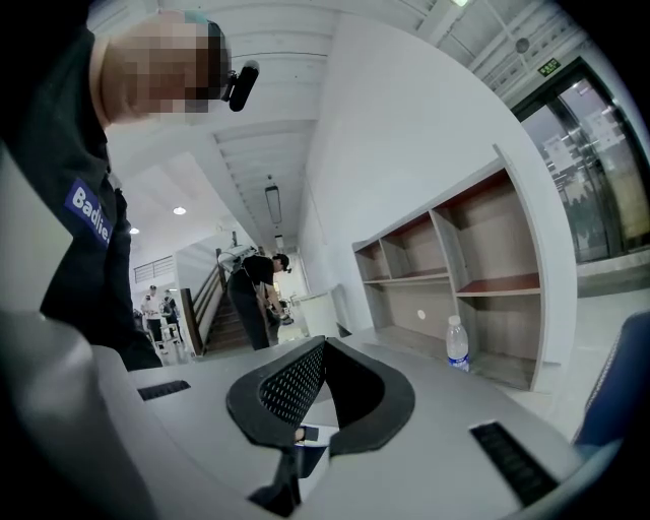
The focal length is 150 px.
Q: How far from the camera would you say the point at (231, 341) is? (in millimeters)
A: 2358 millimeters
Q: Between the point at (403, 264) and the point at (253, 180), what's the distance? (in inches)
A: 93.0 inches
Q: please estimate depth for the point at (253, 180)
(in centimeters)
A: 204.0 centimeters
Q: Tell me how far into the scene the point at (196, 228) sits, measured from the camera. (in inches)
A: 141.2 inches
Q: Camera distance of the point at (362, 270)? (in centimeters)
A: 94.5 centimeters
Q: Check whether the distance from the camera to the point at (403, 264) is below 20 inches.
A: No
